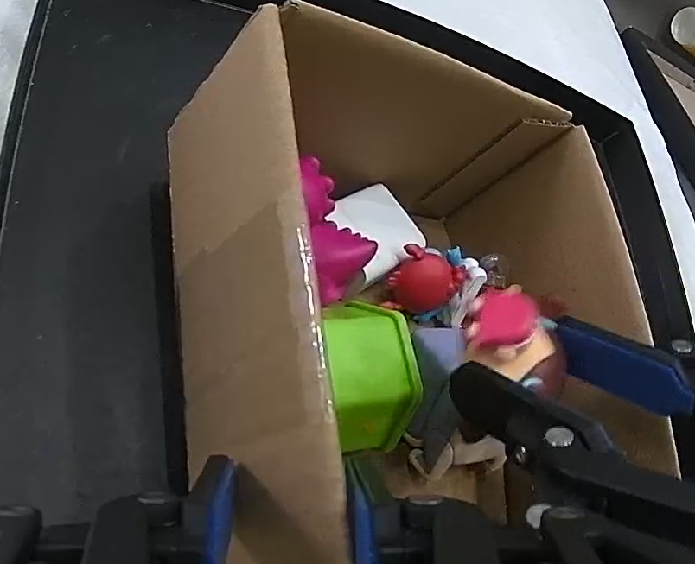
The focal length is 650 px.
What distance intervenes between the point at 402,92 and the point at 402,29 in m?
0.145

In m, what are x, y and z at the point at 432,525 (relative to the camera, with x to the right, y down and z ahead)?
(0.014, 0.040, 0.100)

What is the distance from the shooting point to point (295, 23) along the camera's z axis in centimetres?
19.3

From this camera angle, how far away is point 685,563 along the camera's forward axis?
76 millimetres

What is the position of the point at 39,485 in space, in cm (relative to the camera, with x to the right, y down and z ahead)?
(-9.9, 6.6, 18.6)

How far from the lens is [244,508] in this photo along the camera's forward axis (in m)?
0.153

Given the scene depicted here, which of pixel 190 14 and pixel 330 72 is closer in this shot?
pixel 330 72

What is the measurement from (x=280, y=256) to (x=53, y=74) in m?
0.171

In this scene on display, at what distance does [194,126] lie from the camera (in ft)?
0.679

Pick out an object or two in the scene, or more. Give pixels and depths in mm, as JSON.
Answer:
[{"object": "open cardboard box", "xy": [247, 345], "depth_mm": 161}, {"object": "black tray", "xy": [57, 225], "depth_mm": 226}]

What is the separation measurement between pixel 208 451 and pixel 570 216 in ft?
0.593

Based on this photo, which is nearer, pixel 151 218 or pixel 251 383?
pixel 251 383

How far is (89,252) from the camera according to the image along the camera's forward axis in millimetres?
229

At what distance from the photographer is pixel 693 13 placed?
77.5cm

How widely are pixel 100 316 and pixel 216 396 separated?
74mm

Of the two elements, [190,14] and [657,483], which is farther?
[190,14]

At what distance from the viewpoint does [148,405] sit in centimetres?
21.8

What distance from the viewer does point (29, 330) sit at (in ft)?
0.673
